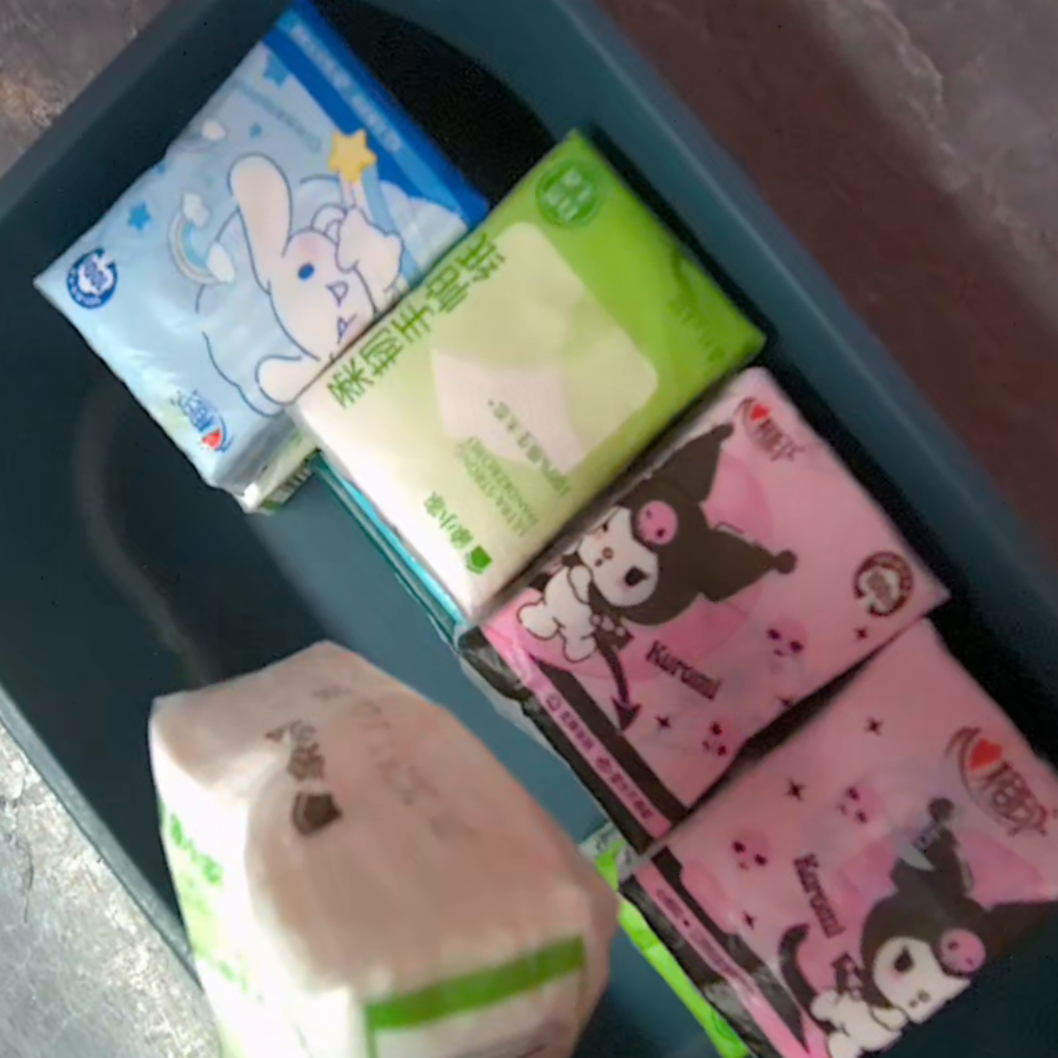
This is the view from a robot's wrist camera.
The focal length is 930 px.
**Question:** In the wrist camera image, does the light green pack at [563, 333] need to be moved right or left to be at the blue pack at [295, 211]?
**Answer:** left

**Question:** the spot where the dark teal storage box at [94, 580] is: what camera-relative move (left/right, up/down, forward/back) gets the blue pack at [295, 211] there?
**Answer:** left: 58 millimeters, down: 62 millimeters, forward: 57 millimeters

**Question:** Is the pink case at [894, 850] over 200 millimeters wide? Return a boolean.
**Answer:** false

**Question:** Taking the pink case at [894, 850] as the reference point, is the blue pack at [295, 211] to the right or to the left in the picture?
**Answer:** left

**Question:** Is the light green pack at [563, 333] less than 100 millimeters in width? Return a boolean.
**Answer:** true

**Question:** To reach the dark teal storage box at [94, 580] in this image, which way should the pink case at [894, 850] go vertically?
**Answer:** up

**Question:** If the robot picked up the pink case at [894, 850], which way would it have to carry it in the image to reach the light green pack at [563, 333], down or up?
**Answer:** up

